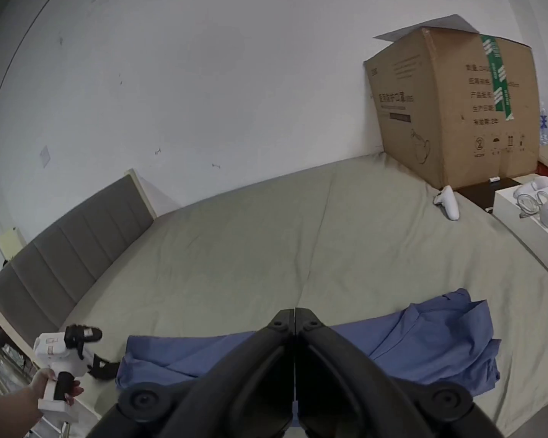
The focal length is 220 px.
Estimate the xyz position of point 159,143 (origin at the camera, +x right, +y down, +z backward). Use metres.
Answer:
(-0.708, -0.462, -1.171)

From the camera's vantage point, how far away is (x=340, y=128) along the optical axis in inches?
41.04

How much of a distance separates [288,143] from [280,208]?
0.493 meters

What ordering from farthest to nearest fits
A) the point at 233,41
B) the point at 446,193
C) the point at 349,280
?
1. the point at 233,41
2. the point at 446,193
3. the point at 349,280

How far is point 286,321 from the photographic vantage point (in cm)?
9.2

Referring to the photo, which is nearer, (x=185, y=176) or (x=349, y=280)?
(x=349, y=280)

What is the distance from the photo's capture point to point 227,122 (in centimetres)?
109.0

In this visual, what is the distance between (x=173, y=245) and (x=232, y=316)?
53.8cm

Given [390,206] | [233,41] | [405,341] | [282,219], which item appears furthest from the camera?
[233,41]

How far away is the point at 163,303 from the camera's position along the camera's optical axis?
20.03 inches

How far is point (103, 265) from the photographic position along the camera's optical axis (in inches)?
34.97

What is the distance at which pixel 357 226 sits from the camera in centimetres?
53.2

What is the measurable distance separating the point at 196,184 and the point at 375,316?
122.2 cm

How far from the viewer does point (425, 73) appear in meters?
0.416

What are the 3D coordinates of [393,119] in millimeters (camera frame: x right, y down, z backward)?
(505, -431, -772)

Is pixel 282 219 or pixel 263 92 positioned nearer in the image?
pixel 282 219

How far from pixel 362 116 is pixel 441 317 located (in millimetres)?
1049

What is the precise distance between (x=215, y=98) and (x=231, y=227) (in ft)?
2.412

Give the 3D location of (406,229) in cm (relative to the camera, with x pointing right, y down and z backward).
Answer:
(31.5, 2.5, -45.1)

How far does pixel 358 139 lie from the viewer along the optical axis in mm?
1054

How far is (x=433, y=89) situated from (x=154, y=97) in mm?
1349

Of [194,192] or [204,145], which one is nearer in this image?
[204,145]

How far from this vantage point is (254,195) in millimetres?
1021
